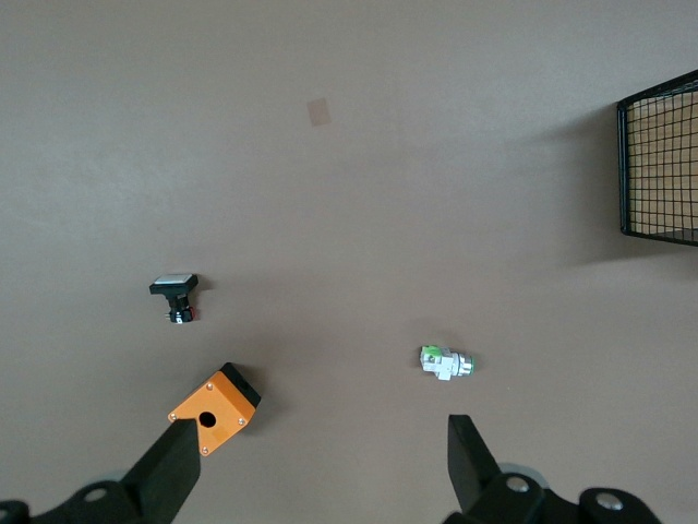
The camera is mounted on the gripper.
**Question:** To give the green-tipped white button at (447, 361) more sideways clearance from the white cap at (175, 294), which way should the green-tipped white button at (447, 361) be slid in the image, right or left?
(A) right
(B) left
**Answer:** (A)

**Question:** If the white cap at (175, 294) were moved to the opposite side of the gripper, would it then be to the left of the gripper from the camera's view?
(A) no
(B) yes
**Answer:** (A)

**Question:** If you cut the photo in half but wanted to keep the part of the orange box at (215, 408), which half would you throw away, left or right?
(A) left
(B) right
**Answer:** (B)

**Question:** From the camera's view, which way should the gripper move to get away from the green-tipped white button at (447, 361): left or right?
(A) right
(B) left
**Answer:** (B)

